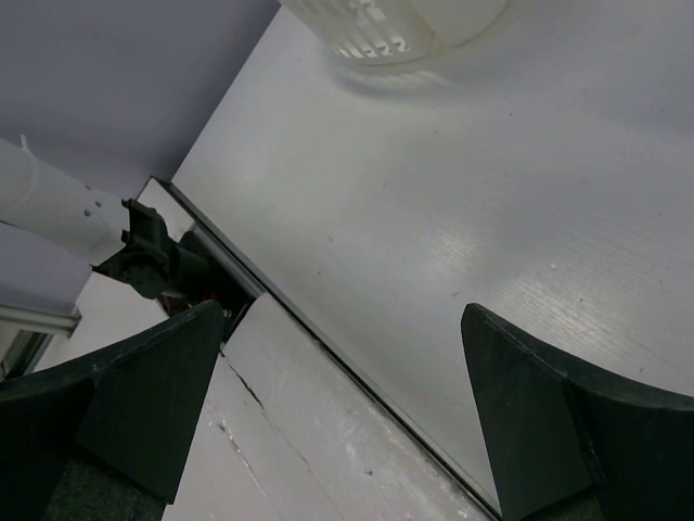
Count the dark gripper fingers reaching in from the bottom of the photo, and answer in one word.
Two

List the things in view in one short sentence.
There is a white tabletop, part of a slotted pale container, a white tube with a black fitting, a grey wall and two dark gripper fingers.

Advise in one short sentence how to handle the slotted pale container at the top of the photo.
Grip it gently by its rim or side so that the thin slotted wall doesn't bend.

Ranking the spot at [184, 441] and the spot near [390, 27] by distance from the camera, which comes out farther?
The spot near [390, 27].

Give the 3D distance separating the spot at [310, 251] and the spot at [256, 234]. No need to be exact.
10cm.

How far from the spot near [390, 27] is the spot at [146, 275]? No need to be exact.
37cm.

